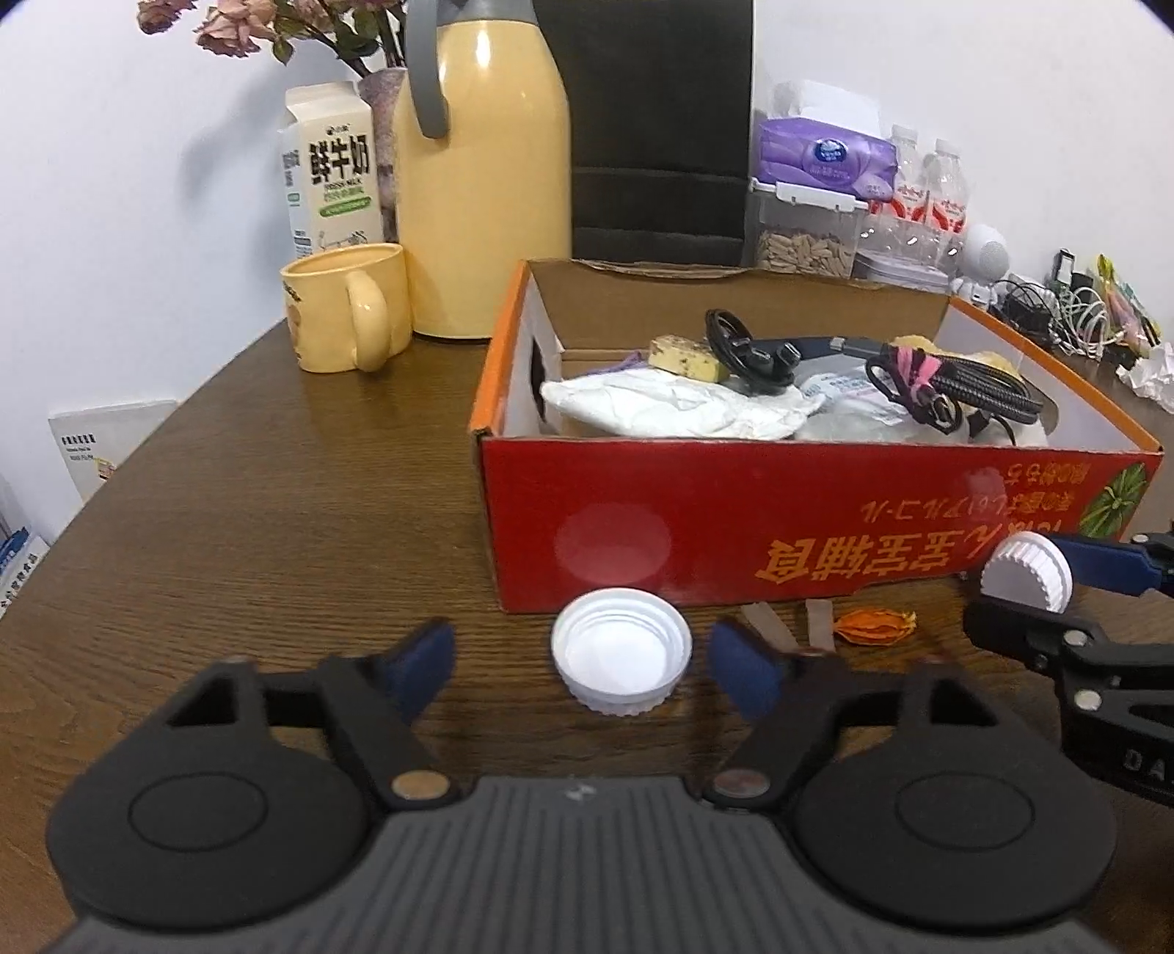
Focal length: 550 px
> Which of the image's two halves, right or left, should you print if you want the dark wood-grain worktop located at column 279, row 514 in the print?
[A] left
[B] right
A
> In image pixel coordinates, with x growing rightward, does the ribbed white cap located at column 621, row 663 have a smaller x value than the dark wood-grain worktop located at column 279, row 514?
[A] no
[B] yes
A
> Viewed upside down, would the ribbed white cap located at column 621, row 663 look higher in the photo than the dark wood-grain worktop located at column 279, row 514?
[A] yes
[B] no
A
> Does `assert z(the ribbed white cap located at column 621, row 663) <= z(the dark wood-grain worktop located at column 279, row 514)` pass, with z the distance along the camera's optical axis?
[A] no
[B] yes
B
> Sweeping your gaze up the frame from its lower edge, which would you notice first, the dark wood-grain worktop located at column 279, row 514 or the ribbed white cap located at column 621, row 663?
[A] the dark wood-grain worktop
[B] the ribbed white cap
B
